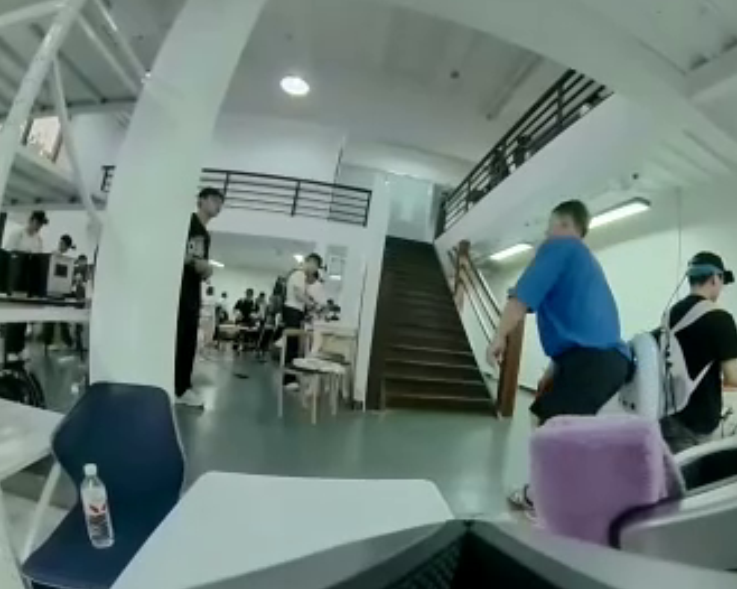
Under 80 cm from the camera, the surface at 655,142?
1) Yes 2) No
2

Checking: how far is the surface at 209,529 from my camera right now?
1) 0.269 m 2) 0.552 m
2

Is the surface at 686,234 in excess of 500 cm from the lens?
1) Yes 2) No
2

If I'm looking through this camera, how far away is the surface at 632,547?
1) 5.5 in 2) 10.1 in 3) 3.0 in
3

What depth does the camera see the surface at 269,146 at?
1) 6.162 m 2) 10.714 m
1

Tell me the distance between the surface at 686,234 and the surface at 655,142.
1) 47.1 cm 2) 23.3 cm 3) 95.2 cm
3

